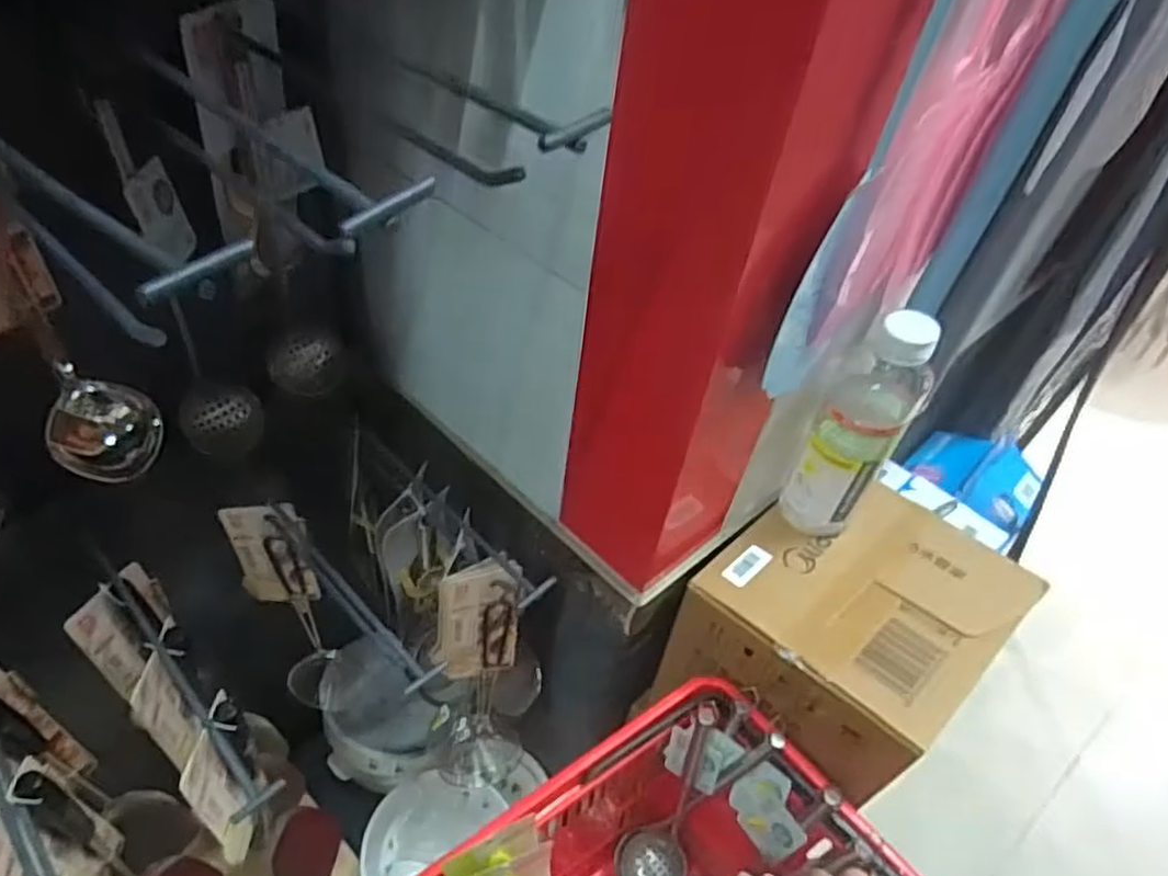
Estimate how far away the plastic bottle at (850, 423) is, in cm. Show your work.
Endpoints: (929, 315), (793, 527)
Real size ≈ 20.4 cm
Apparent size = √((929 - 793)² + (527 - 315)²) = 252 px
Focal length ≈ 750 px
Depth = focal length · real size / apparent size = 750 · 20.4 / 252 = 60.7 cm
